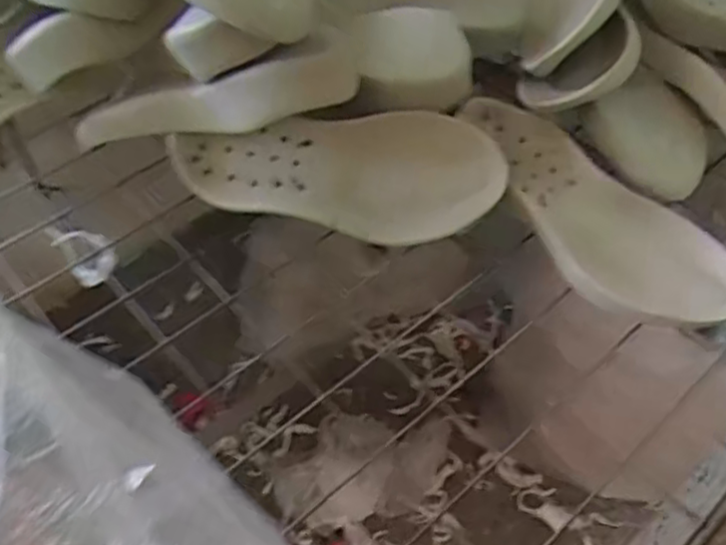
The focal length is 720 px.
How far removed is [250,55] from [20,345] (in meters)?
0.283

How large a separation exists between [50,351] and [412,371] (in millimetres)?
961

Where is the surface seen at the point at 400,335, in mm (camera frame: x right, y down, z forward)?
(75, 128, 1443)

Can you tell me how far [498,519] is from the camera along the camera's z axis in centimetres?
127.1

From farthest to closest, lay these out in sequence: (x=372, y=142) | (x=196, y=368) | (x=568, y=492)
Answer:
(x=196, y=368)
(x=568, y=492)
(x=372, y=142)

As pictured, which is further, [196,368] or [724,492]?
[196,368]

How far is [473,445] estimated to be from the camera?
52.36 inches

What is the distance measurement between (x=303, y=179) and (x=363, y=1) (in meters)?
0.341

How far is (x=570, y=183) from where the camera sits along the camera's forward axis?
67.1 centimetres

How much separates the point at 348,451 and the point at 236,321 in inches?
13.15

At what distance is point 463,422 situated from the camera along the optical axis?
1342 mm

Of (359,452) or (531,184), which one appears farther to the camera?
(359,452)

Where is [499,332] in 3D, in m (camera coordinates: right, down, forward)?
(0.291, 0.129, 1.528)

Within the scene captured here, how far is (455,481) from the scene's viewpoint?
1314 millimetres

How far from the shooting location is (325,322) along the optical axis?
139.6 centimetres

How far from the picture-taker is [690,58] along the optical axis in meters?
0.746

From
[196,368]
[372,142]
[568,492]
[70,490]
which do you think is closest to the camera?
[70,490]

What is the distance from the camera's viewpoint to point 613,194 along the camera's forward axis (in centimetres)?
66.2

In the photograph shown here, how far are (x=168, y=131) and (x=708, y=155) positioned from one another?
60.3 centimetres

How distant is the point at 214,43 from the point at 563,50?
341 mm

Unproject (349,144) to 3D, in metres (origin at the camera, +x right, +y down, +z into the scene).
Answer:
(-0.013, -0.120, 0.669)

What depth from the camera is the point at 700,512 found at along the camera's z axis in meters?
0.509

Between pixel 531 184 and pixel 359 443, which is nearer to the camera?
pixel 531 184
